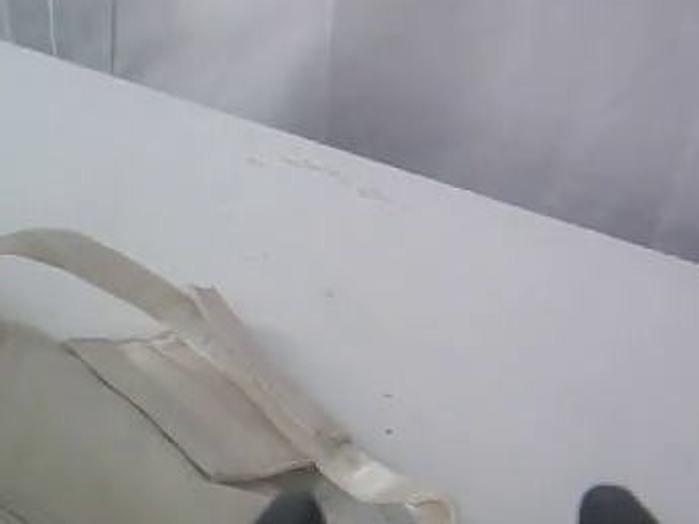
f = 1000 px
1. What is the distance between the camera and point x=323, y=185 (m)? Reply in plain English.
It's roughly 0.668m from the lens.
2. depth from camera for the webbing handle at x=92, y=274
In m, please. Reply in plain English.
0.480m.
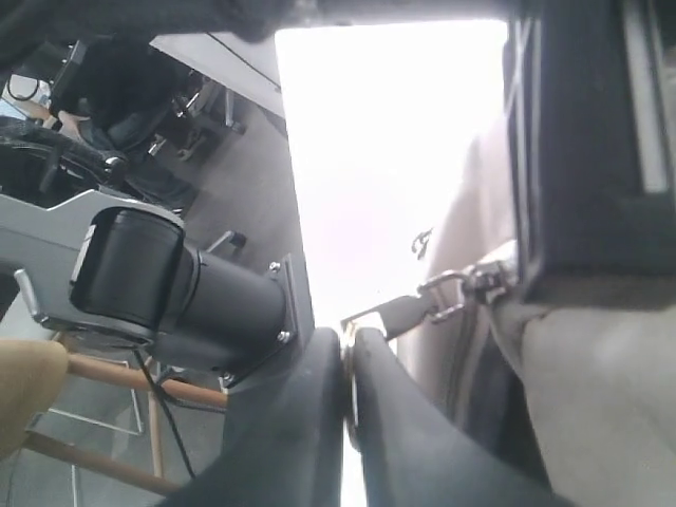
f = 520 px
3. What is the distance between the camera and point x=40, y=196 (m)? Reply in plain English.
It's roughly 1.724m from the lens.
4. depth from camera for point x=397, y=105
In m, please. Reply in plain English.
0.445m.
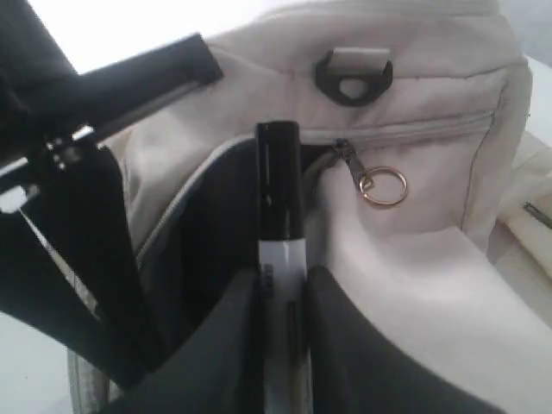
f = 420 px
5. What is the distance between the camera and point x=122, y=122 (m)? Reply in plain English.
It's roughly 0.136m from the lens.
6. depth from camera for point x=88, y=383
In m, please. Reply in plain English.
0.149m.
